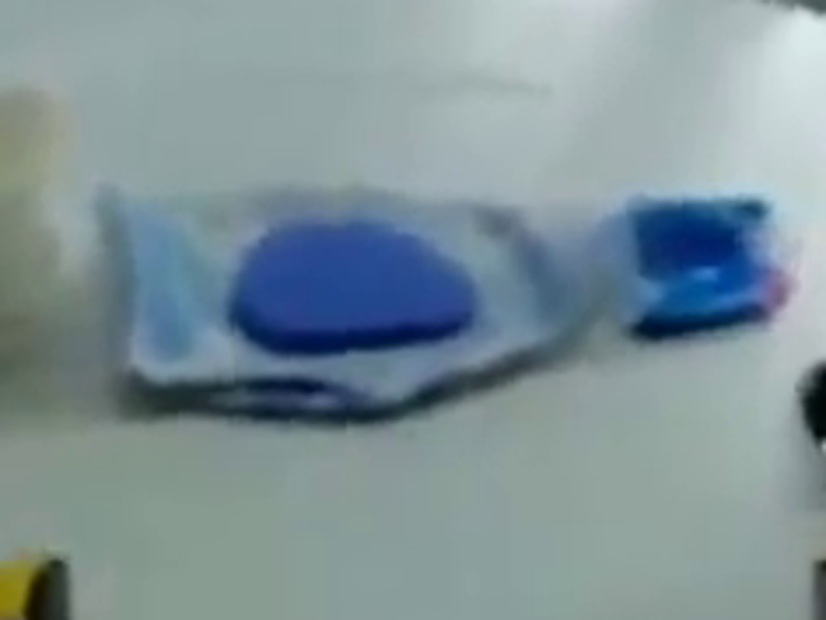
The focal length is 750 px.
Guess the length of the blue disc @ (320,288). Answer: 0.106 meters.
